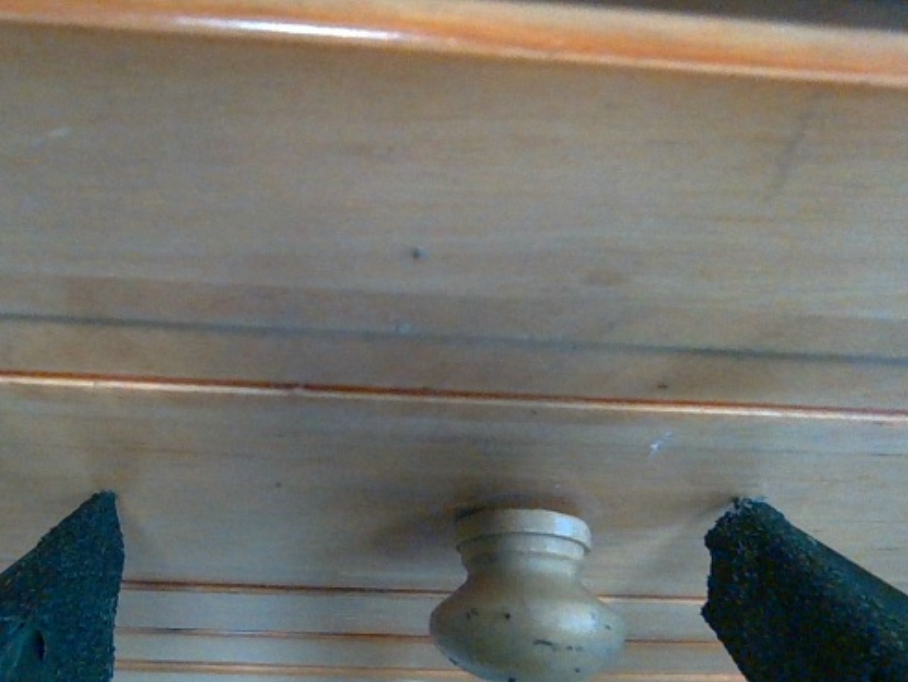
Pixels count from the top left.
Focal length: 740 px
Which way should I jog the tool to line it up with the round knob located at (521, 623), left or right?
The round knob located at (521, 623)? right.
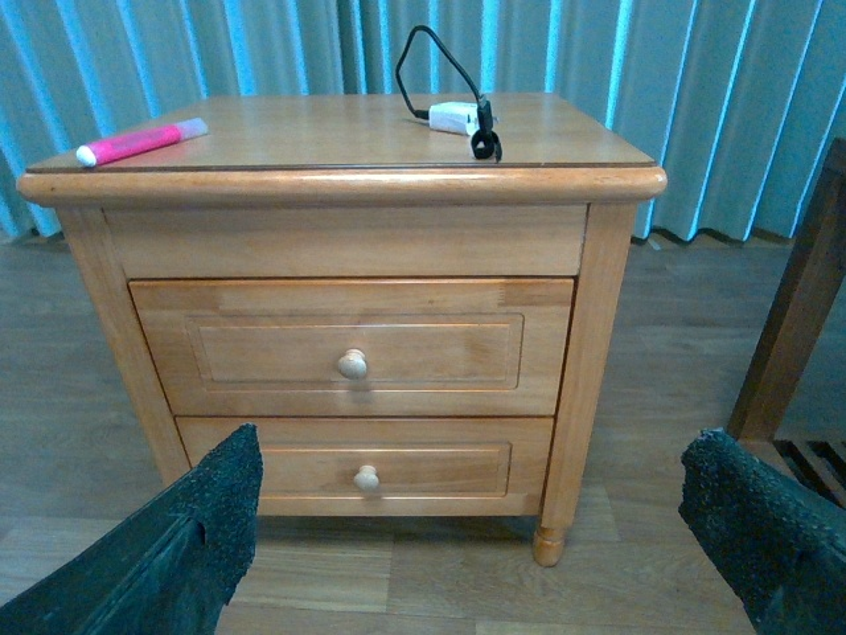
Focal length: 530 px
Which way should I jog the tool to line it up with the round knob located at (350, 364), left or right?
The round knob located at (350, 364)? left.
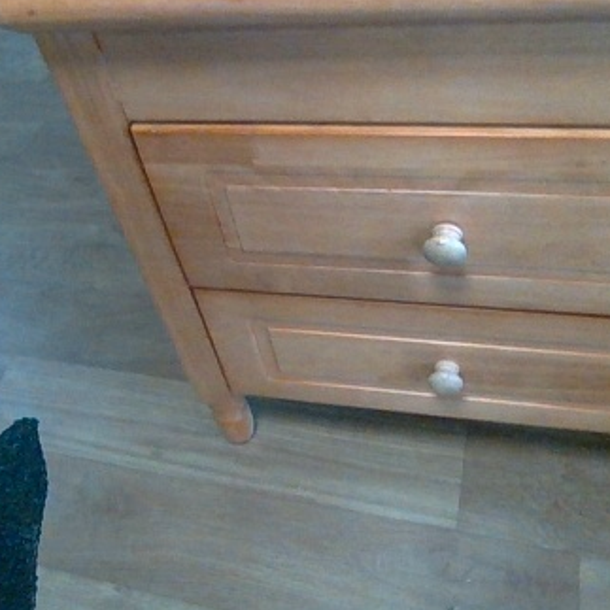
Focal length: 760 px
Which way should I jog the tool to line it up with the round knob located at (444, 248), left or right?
The round knob located at (444, 248)? right.
